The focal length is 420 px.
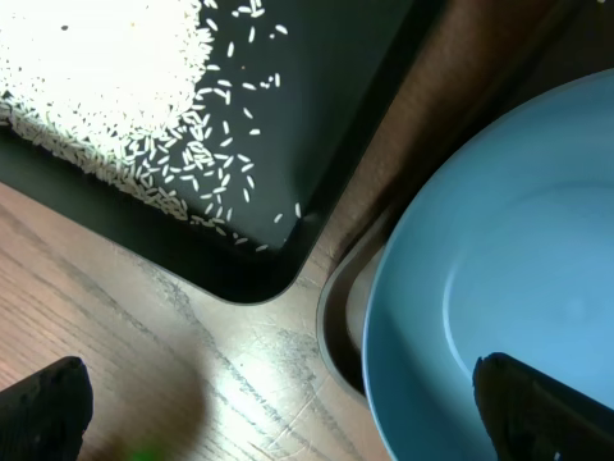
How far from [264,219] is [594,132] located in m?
0.144

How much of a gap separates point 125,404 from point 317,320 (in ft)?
0.411

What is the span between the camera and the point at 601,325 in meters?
0.201

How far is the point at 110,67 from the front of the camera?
0.629 ft

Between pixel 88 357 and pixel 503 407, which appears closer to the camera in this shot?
pixel 503 407

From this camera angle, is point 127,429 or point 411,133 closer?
point 411,133

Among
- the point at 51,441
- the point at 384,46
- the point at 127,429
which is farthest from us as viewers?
the point at 127,429

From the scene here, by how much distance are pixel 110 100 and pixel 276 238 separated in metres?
0.105

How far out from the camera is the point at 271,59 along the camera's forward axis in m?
0.188

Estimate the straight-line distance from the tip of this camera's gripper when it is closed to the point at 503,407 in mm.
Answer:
47

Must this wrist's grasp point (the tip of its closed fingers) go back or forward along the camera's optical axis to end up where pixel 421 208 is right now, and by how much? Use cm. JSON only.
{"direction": "forward", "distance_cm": 7.0}

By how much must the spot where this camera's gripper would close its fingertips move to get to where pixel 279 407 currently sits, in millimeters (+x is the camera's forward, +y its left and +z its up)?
(130, 8, -63)

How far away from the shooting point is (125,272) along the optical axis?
21.5 cm

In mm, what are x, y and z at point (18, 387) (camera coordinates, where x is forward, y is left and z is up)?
(74, 54, -29)

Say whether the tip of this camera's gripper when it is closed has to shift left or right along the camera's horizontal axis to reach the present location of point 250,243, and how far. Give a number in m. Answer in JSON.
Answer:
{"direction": "left", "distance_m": 0.021}

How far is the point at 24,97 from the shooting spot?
19.7cm

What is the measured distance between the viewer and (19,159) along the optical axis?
0.645 ft

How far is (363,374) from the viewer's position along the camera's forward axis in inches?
6.36

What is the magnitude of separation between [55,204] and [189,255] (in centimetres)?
6.5

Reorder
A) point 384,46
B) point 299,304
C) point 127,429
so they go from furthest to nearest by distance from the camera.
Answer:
point 127,429 > point 299,304 > point 384,46

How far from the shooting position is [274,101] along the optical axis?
191 millimetres

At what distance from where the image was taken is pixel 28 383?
7.5 cm

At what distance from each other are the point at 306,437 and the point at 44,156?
203mm

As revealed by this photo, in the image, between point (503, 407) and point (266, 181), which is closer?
point (503, 407)

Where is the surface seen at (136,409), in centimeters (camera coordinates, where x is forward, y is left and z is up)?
(23.2, 9.9, -10.3)

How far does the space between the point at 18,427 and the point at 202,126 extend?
5.93 inches

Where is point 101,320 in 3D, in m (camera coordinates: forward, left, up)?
(0.222, 0.114, -0.050)
